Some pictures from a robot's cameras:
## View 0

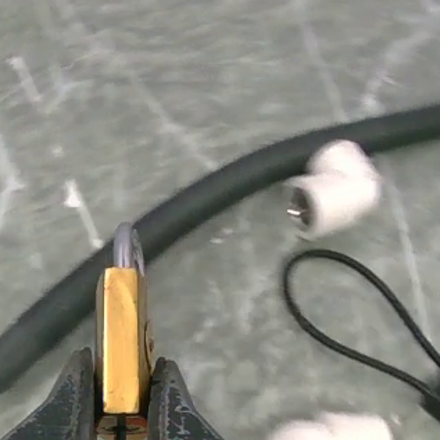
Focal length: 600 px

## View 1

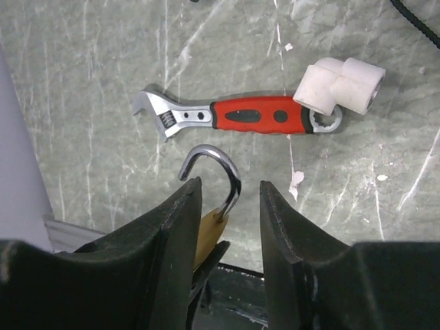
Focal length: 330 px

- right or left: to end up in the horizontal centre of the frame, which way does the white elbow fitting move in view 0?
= left
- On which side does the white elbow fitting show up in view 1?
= right
